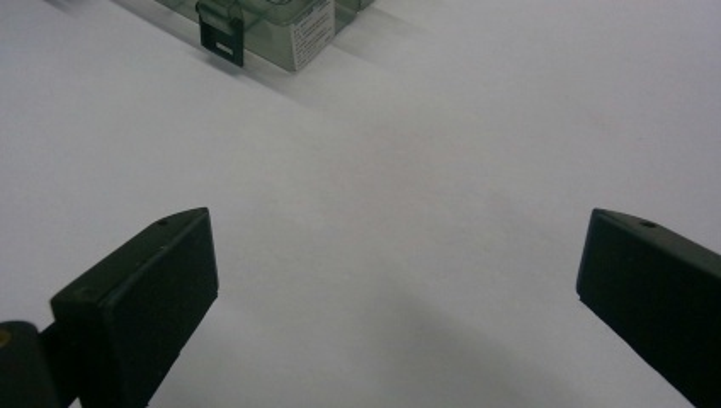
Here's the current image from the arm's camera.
I need to know: is the spot at pixel (34, 344) over 40 mm from the camera?
yes
what depth is the black latch near (220, 33) at
188 mm
How much distance separates the camera from the spot at pixel (310, 55)?
199 mm
What depth does the camera see the spot at pixel (670, 56) at?
212 mm
Out of the spot at pixel (28, 19) and the spot at pixel (388, 320), which is closer in?
the spot at pixel (388, 320)
Quick one: depth of the spot at pixel (196, 90)?
194 mm
Depth estimate for the spot at pixel (296, 140), please.
180 mm
How far is it from the spot at pixel (196, 90) over to the spot at pixel (388, 320)?
152 mm
